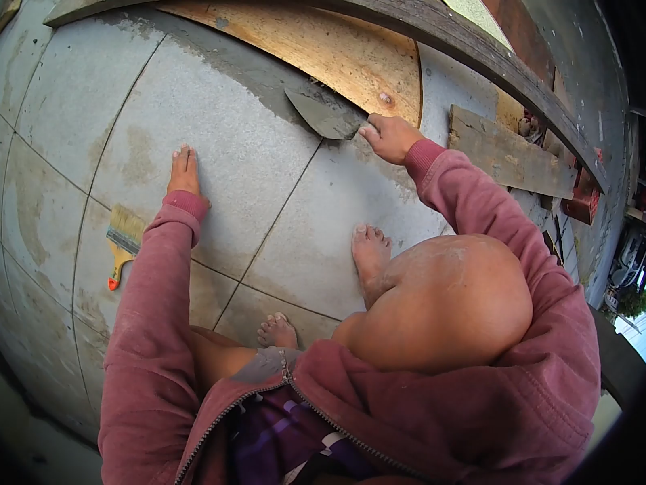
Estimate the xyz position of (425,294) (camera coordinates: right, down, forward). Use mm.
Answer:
(75, 40, 169)

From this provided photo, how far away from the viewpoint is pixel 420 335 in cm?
15.8

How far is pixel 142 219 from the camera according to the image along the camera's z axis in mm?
403

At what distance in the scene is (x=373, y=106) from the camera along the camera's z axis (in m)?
0.431

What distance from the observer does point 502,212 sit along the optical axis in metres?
0.236

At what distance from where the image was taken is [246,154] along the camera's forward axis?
0.419 metres

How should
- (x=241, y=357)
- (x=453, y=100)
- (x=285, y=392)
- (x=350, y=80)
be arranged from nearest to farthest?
(x=285, y=392) < (x=241, y=357) < (x=350, y=80) < (x=453, y=100)

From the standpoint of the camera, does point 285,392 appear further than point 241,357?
No

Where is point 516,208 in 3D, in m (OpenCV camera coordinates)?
(0.241, -0.030, 0.236)

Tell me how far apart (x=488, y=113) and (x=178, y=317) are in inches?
33.43

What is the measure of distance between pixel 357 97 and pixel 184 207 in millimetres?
370

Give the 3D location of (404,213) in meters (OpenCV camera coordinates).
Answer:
(0.192, -0.062, 0.556)

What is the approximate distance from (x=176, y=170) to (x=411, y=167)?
0.375 meters

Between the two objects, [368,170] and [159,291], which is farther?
[368,170]

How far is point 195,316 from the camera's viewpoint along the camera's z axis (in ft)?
1.686

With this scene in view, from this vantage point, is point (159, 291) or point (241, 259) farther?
point (241, 259)

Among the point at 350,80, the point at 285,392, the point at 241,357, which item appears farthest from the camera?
the point at 350,80

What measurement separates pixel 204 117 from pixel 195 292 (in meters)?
0.369

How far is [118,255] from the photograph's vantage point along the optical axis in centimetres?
39.3

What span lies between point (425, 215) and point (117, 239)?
0.705m

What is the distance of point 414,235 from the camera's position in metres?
0.587

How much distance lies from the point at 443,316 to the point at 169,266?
27.6 centimetres

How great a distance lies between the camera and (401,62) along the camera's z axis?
42.3cm
